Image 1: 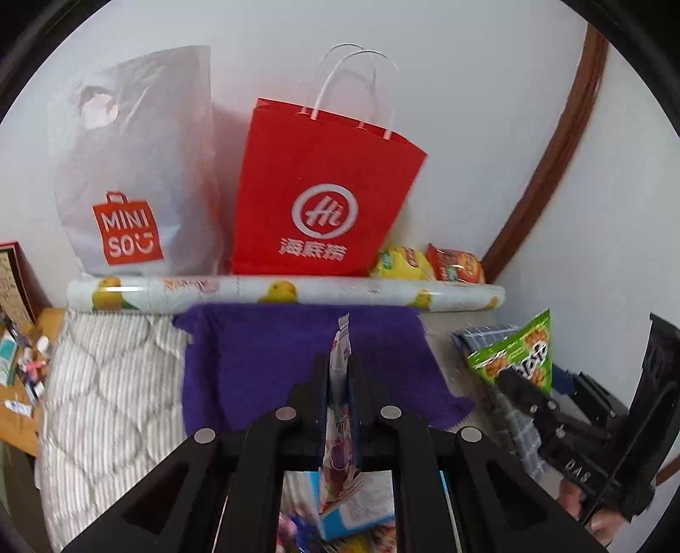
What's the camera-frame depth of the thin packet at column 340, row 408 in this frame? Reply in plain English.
Estimated at 10.9 cm.
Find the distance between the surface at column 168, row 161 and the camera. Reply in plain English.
The depth is 19.5 cm.
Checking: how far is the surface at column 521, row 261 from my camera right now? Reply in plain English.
Estimated at 61.5 cm.
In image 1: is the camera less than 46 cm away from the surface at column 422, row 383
yes
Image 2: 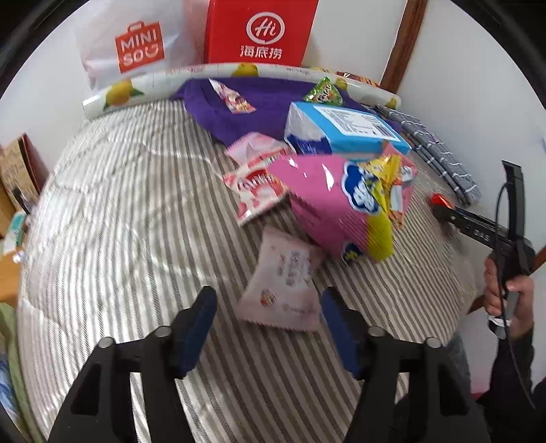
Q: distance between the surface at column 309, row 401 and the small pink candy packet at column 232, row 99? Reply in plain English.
Approximately 36.9 cm.
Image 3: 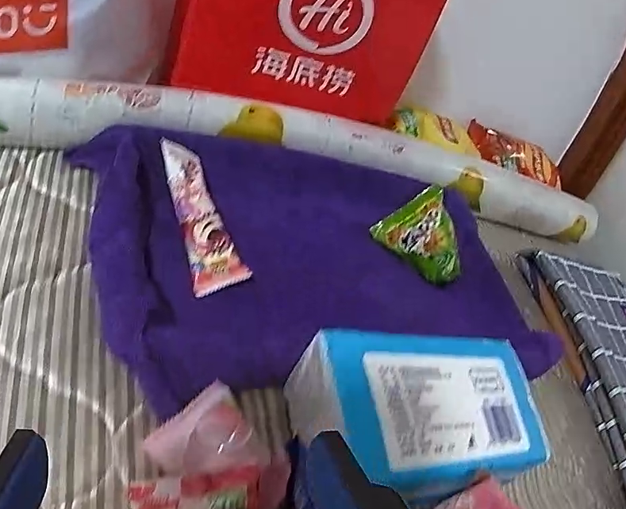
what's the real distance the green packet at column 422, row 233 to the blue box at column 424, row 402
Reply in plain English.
About 19.2 cm, straight-line.
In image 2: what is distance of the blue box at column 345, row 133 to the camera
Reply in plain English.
The depth is 18.5 cm.
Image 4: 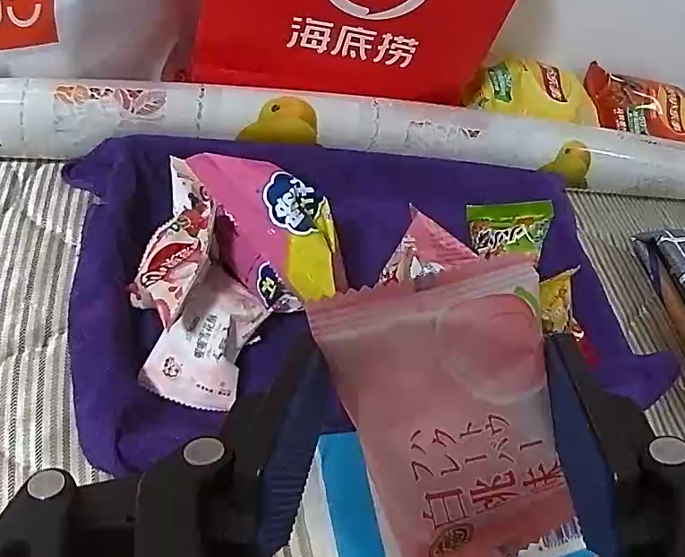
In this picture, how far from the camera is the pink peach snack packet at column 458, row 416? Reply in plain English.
11.0 cm or so.
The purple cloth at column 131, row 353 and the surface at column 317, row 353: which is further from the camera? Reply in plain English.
Probably the purple cloth at column 131, row 353.
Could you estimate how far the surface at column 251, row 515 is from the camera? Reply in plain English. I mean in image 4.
7.3 cm, roughly.
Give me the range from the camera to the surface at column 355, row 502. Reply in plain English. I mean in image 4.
About 22.3 cm from the camera.
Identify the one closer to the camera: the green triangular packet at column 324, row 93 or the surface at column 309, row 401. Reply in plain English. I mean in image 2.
The surface at column 309, row 401 is closest.
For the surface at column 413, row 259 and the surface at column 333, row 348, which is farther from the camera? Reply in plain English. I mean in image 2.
the surface at column 413, row 259
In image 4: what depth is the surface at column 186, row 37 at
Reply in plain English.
That's 39.0 cm.
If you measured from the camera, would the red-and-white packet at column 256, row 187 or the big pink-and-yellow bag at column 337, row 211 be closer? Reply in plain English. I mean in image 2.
The big pink-and-yellow bag, I think.
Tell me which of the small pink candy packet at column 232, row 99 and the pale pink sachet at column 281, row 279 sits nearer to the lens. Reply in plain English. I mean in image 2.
The pale pink sachet is closer.
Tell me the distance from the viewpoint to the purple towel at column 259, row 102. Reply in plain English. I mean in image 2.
The camera is 32.4 cm from the purple towel at column 259, row 102.
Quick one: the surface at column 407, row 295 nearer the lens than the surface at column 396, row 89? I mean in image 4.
yes
